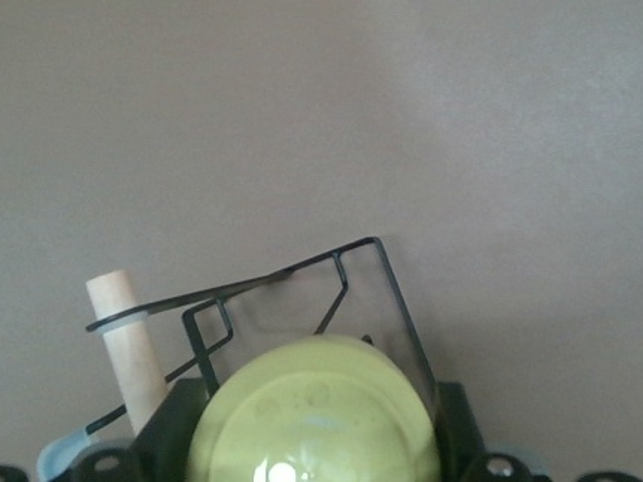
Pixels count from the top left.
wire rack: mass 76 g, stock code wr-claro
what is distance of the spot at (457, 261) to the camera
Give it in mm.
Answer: 333
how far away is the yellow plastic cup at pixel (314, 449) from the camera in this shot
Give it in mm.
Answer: 128
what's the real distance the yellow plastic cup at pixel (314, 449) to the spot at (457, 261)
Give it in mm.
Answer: 222
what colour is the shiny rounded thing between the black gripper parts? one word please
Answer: yellow-green
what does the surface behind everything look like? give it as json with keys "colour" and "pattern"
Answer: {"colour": "grey", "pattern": "plain"}
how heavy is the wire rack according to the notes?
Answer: the wire rack has a mass of 76 g.
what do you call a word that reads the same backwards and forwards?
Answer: a palindrome
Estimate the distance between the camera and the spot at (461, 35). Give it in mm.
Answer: 329
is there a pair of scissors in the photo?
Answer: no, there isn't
